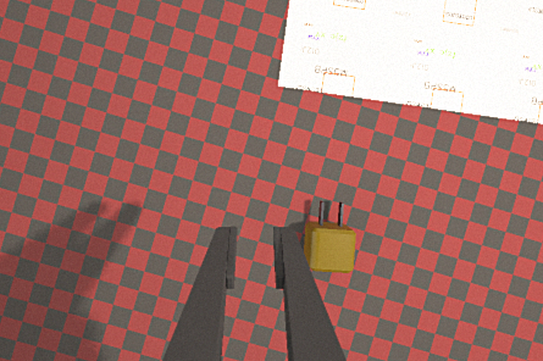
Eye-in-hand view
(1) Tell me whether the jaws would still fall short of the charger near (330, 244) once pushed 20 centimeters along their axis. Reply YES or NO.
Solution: NO
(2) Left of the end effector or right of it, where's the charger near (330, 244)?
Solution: right
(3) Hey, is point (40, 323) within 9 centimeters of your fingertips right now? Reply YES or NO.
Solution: NO
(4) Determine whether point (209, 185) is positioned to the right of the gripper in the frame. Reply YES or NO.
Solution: NO
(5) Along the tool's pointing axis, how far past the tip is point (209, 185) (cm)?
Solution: 11.5 centimeters
